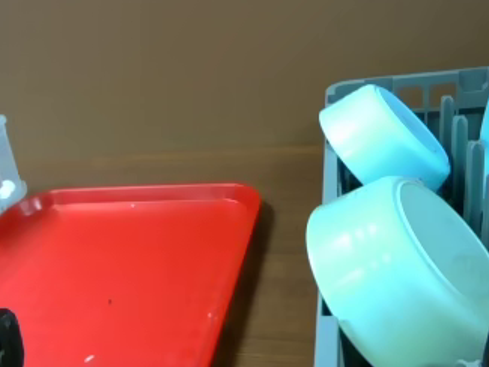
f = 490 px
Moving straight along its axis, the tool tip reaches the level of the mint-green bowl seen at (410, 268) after 0.104 meters.
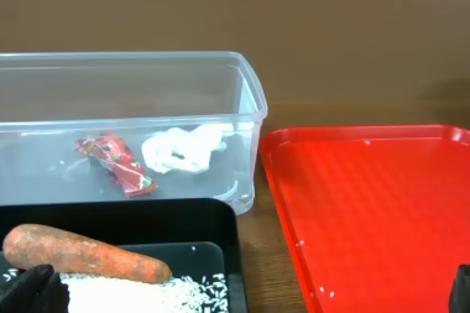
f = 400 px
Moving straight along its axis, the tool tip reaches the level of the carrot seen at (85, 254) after 0.160 meters.
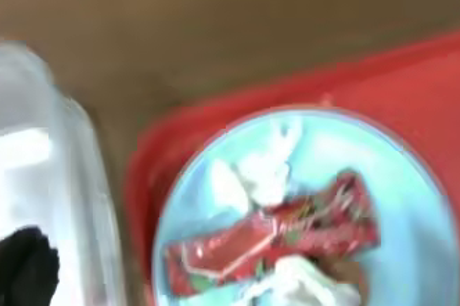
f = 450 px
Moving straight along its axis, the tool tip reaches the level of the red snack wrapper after 0.136 meters.
